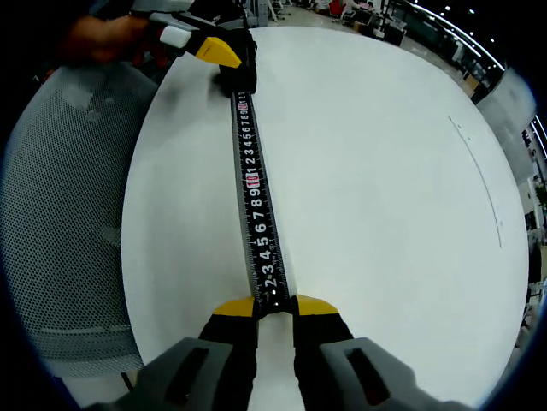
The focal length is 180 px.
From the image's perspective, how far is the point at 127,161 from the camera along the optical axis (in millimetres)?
182

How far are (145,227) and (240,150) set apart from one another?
0.387ft

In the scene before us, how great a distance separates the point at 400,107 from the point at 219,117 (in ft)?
0.882

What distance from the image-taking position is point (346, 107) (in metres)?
0.189

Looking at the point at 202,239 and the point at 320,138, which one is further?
the point at 320,138

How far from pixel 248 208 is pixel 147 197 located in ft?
0.378

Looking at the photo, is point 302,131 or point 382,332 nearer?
point 382,332

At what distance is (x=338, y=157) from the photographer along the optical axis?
163 mm

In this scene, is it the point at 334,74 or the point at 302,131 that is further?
the point at 334,74

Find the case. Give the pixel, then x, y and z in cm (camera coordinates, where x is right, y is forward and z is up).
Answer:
(235, 79), at (-4.9, 16.9, 15.7)

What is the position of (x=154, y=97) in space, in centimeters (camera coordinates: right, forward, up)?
(-22.8, 22.9, 21.4)

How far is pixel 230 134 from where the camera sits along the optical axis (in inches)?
6.83

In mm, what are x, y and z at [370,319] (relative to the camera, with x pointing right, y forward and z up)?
(79, 116, -91)

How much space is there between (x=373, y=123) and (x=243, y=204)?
184 millimetres

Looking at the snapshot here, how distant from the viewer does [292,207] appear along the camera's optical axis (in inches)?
5.80

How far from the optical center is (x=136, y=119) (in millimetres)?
201

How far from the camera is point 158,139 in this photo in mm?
176

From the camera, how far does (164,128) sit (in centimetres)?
18.2

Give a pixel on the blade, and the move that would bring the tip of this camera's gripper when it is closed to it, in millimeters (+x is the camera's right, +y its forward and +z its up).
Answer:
(257, 215), offset (-17, 4, 59)
